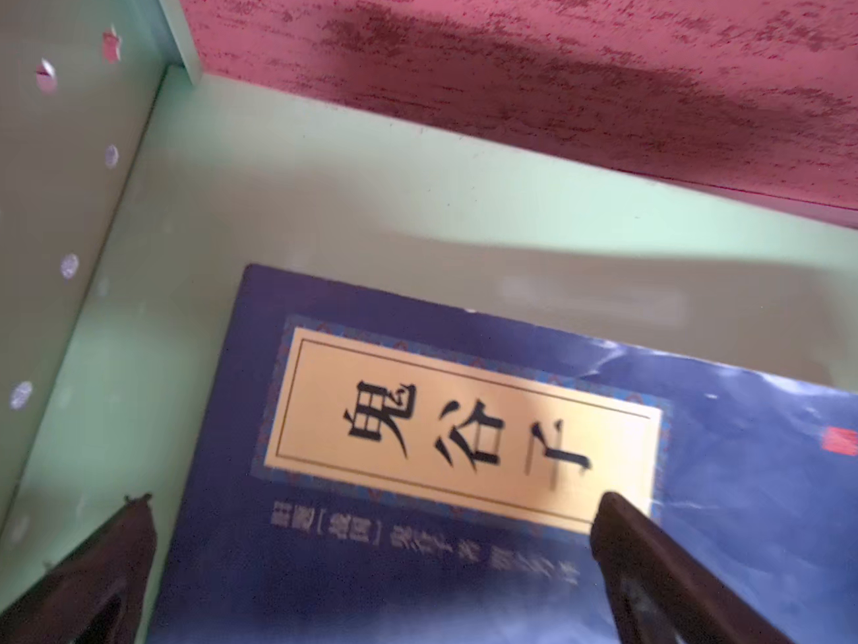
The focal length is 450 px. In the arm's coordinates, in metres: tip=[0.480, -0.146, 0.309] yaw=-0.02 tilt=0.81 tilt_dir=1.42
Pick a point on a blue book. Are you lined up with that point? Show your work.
Blue book: at (421, 439)
Going straight down, the gripper lands at: (372, 514)
Error right in the image ≈ 0.012 m
Error up in the image ≈ 0.015 m
Image right, in the arm's axes = (cos(yaw), sin(yaw)) = (cos(-0.02), sin(-0.02)) = (1.000, -0.020)
Image up, in the arm's axes = (-sin(yaw), cos(yaw)) = (0.020, 1.000)
Move = error right × image right + error up × image up = 0.012 × (1.000, -0.020) + 0.015 × (0.020, 1.000) = (0.012, 0.015) m
New position = tip + move = (0.480, -0.146) + (0.012, 0.015) = (0.492, -0.131) m
Distance to move = √(0.012² + 0.015²) = 0.019 m
Lined up (within 0.02 m)? 0.019 < 0.02, so yes
